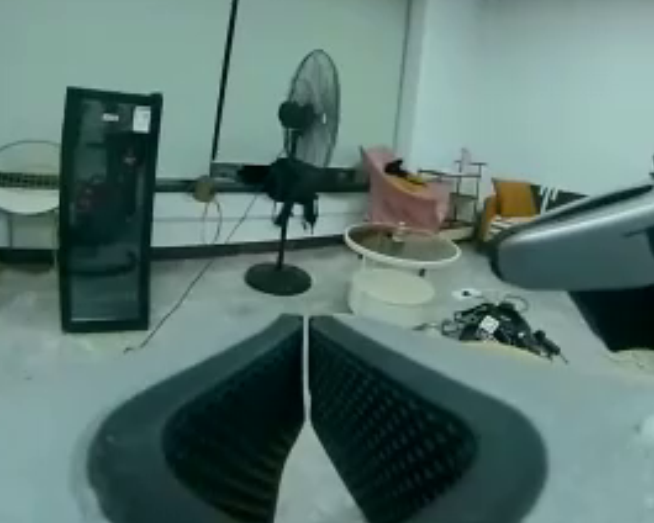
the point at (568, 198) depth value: 124 in
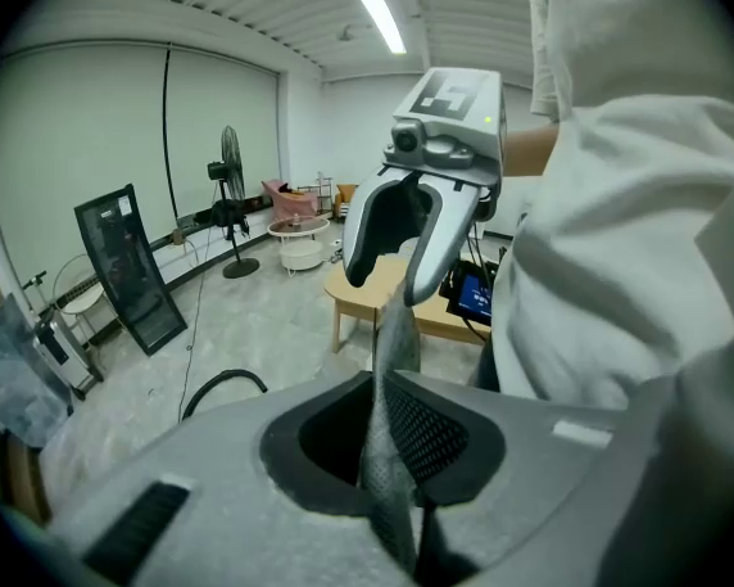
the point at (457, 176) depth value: 5 in
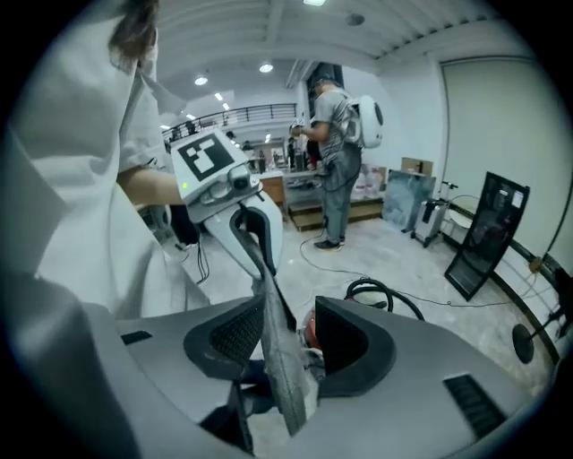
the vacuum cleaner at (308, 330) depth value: 19 in
